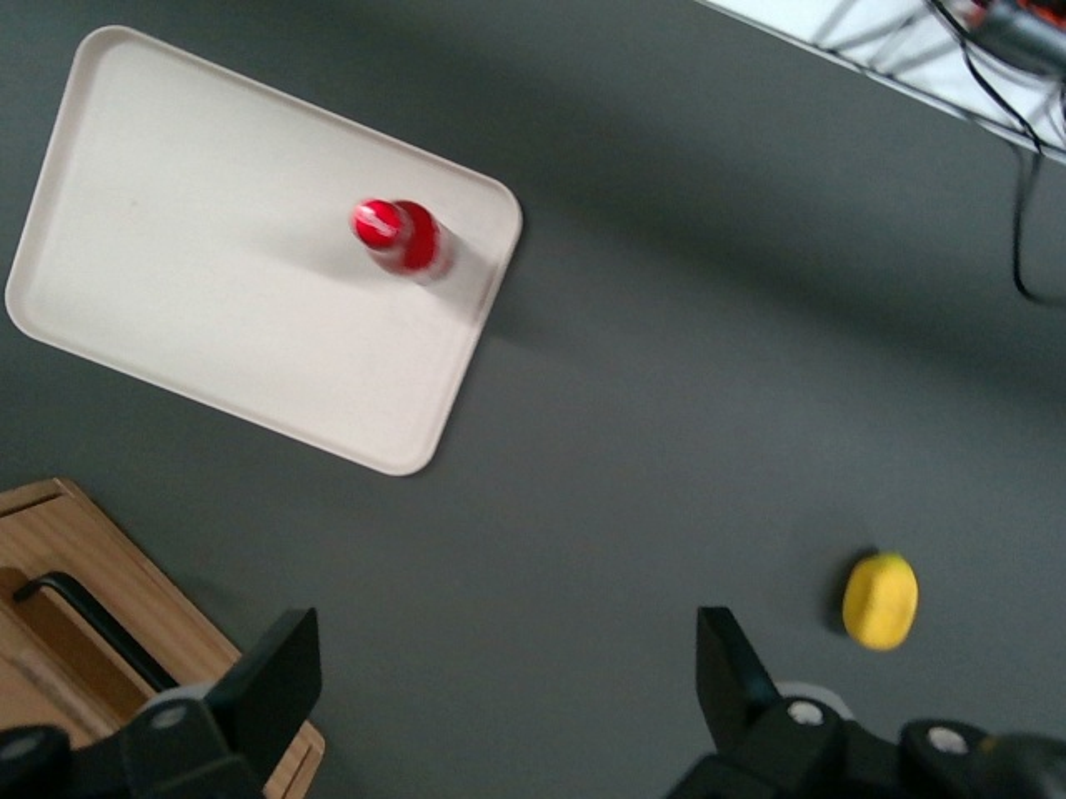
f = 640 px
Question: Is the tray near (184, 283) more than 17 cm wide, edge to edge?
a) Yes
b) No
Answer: a) Yes

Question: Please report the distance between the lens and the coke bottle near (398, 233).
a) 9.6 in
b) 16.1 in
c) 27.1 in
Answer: b) 16.1 in

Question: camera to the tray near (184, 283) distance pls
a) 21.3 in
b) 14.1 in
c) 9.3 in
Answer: a) 21.3 in

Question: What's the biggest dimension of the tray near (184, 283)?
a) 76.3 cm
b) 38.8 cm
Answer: b) 38.8 cm

